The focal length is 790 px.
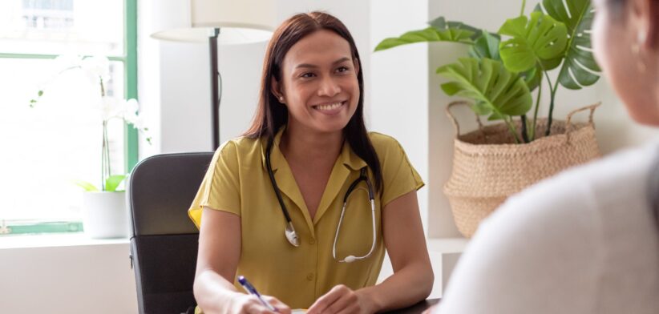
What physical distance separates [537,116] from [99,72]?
5.65 ft

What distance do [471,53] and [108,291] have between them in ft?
5.29

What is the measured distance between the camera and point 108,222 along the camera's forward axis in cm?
299

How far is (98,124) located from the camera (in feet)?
11.1

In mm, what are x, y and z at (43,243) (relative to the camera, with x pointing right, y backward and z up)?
(-1080, -2975, -326)

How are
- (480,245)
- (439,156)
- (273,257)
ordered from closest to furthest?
(480,245) → (273,257) → (439,156)

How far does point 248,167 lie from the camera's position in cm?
177

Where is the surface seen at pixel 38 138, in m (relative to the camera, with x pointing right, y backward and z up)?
(-1.24, -3.35, 0.08)

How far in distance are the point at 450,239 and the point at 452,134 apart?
414 mm

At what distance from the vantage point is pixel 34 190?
333cm

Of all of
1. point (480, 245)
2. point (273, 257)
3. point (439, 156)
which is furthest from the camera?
point (439, 156)

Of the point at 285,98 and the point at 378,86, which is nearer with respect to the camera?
the point at 285,98

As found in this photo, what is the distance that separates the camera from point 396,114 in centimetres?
330

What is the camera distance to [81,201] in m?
3.05

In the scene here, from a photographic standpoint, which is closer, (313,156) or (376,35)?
(313,156)

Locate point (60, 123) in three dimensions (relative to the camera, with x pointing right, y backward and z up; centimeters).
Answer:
(-115, -337, 14)

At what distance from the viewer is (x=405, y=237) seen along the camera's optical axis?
5.73 feet

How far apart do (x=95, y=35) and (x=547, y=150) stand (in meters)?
1.96

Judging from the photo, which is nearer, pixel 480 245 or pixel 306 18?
pixel 480 245

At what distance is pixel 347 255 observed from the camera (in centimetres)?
175

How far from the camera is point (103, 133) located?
3148 millimetres

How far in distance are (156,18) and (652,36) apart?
2336 mm

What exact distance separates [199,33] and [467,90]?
981 millimetres
